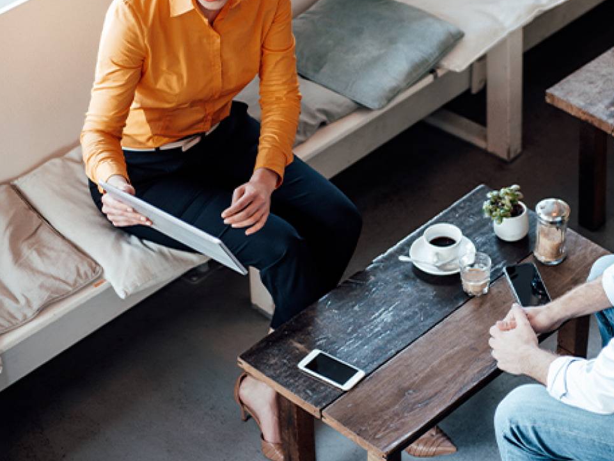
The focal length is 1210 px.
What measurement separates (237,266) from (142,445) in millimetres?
691

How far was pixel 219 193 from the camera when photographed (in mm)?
3049

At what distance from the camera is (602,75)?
11.5ft

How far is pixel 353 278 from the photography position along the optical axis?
9.70 ft

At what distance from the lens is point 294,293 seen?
3.05 meters

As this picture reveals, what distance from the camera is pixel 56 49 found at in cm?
339

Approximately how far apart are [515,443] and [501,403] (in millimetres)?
83

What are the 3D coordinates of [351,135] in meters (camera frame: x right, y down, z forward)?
(0.14, -0.30, 3.83)

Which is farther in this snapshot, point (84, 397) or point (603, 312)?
point (84, 397)

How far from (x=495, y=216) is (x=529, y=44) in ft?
5.17

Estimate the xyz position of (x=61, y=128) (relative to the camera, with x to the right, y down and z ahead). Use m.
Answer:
(-0.70, -0.29, 3.49)

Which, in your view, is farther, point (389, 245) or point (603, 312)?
point (389, 245)

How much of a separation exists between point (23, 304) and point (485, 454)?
3.96 ft

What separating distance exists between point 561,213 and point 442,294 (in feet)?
1.13

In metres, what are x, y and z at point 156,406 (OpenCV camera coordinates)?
(-0.41, 0.48, 3.34)

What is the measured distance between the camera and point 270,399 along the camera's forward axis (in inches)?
120

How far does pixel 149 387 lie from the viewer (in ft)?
11.2

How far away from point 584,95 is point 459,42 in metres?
0.48

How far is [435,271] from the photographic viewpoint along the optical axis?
290 cm

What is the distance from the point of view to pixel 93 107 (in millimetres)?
2967
